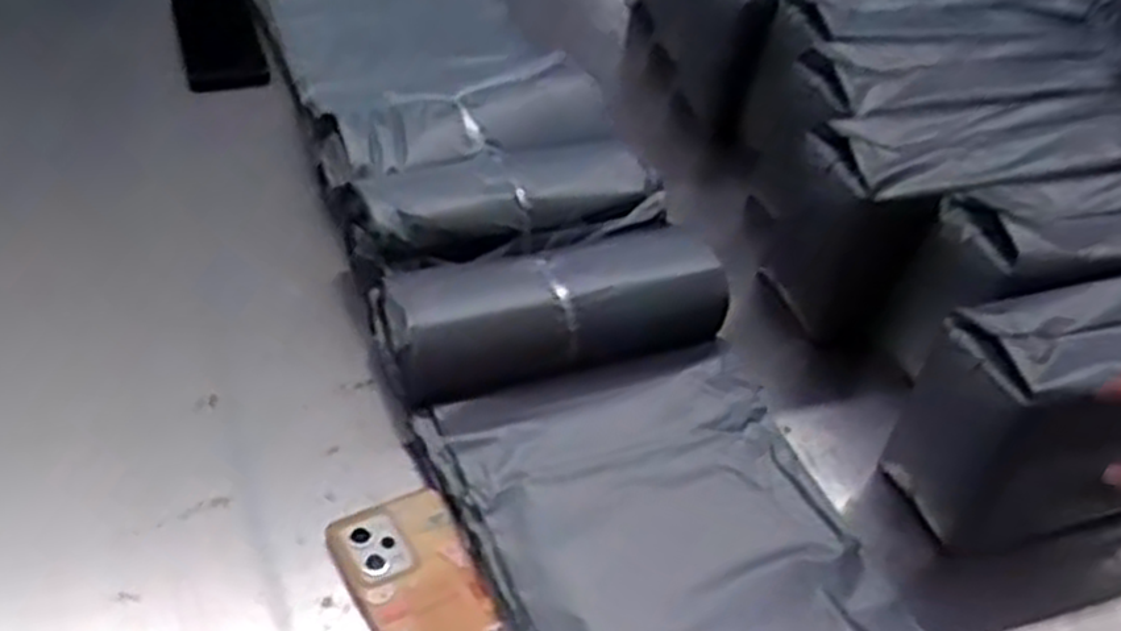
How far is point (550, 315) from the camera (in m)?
0.721
